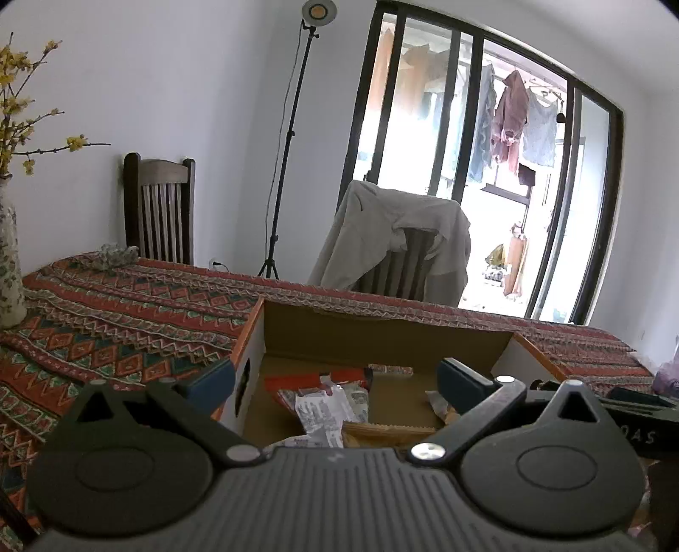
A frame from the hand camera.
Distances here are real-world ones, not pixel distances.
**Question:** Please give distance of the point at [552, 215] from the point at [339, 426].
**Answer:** 2.52 metres

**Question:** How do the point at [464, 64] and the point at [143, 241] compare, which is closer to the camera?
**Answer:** The point at [143, 241]

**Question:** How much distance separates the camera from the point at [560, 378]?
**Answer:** 0.27 metres

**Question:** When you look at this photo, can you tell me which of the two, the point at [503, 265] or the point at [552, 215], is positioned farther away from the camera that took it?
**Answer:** The point at [503, 265]

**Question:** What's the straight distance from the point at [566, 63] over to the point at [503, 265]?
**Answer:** 2.61 metres

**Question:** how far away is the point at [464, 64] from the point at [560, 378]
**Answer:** 2.27 metres

